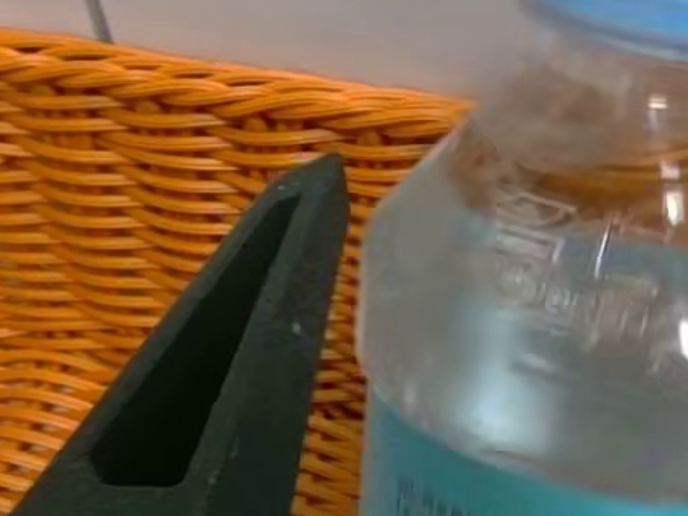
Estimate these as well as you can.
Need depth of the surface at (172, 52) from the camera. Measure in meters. 0.225 m
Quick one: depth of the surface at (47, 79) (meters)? 0.230 m
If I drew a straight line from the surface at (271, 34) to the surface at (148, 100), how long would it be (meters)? 0.032 m
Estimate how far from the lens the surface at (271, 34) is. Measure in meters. 0.213 m
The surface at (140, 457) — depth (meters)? 0.088 m
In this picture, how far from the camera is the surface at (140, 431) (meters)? 0.088 m
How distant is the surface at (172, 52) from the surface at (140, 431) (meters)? 0.150 m
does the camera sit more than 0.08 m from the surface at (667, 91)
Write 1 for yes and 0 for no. 1
